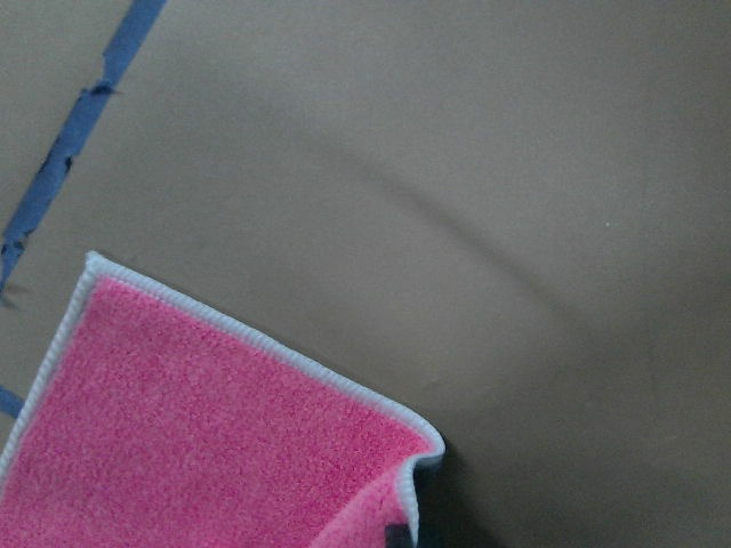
Length of the straight line joining the surface at (257, 242) and the surface at (191, 430)? Roughly is fine. Write numbers in words.
eighty millimetres

I want to know how far the surface at (343, 81) is from the surface at (223, 33). Roughly is fine. Write numbers in words.
forty-seven millimetres

For the log: distance between the surface at (327, 346) and the surface at (338, 224)? Roughly is fine. Write numbers in words.
forty-eight millimetres

How far is the surface at (338, 224) from me, looking through this camera? Roughly is fine. Write numbers in words.
two hundred one millimetres

How far off is the surface at (223, 33) from whoever took this picture? Roughly is fine. Write numbers in words.
one hundred ninety-two millimetres

what depth is the surface at (343, 81) at
Roughly is fine. Write numbers in words.
one hundred ninety-four millimetres

Depth reading at the surface at (257, 242)? Roughly is fine. Write numbers in words.
two hundred two millimetres

